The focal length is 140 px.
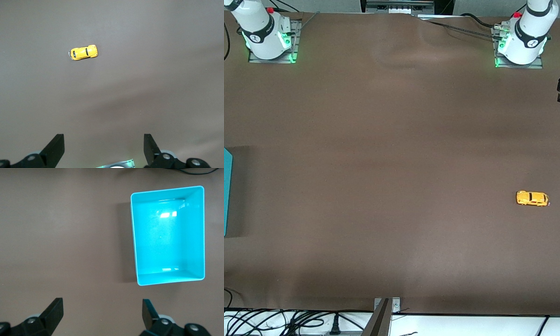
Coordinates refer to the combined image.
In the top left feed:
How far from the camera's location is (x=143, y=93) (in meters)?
0.605

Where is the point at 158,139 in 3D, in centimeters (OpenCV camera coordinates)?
(22.4, 26.5, 66.1)

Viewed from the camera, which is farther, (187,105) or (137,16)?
(187,105)

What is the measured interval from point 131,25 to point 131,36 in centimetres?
4.0

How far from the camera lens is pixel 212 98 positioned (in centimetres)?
62.6

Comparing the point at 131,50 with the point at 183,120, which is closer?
the point at 131,50

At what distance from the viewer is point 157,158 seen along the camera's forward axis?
106 mm

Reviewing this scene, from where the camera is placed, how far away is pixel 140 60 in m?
0.572

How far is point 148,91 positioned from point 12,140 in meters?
0.667

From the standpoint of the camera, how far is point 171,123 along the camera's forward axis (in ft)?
2.117

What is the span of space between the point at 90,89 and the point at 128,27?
0.301m

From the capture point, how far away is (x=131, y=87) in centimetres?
59.6

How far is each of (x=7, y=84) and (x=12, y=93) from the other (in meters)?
0.041

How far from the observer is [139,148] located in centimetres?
66.9

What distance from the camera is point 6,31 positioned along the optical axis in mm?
521

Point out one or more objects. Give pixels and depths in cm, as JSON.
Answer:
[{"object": "car", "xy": [83, 52], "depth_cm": 52.5}]

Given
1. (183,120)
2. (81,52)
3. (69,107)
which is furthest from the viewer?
(183,120)

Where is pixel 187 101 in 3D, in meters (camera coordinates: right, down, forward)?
(0.346, 0.075, 0.624)
